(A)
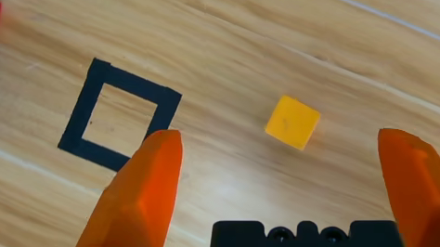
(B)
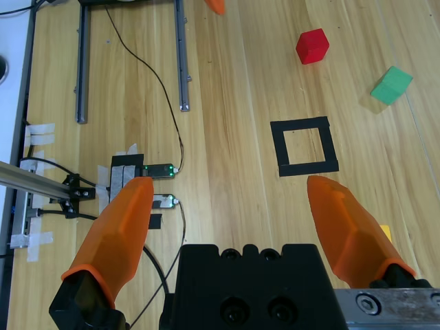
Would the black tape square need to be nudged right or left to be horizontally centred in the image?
left
